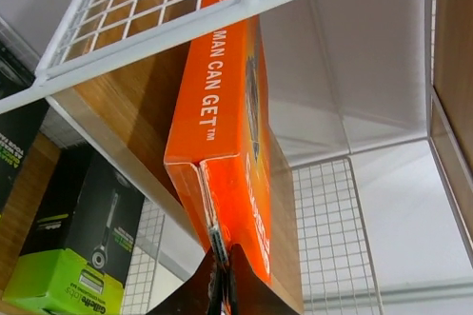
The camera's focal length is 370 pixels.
Do you agree or disagree: the gripper isn't to the right of the green-and-black Gillette pack located at (74, 261) in the wrist camera image.
1) agree
2) disagree
2)
If the green-and-black Gillette pack located at (74, 261) and the orange pack located at (216, 154) swapped places, would the green-and-black Gillette pack located at (74, 261) look smaller to the camera afterward?
1) no
2) yes
1)
In an unmirrored copy of the camera image, which side of the orange pack located at (216, 154) would the green-and-black Gillette pack located at (74, 261) appear on: left or right?
1) left
2) right
1)
Zoomed in at the bottom of this image and scrolling up, which of the orange pack located at (216, 154) or the green-and-black Gillette pack located at (74, 261) comes into view first?
1) the green-and-black Gillette pack
2) the orange pack
1)
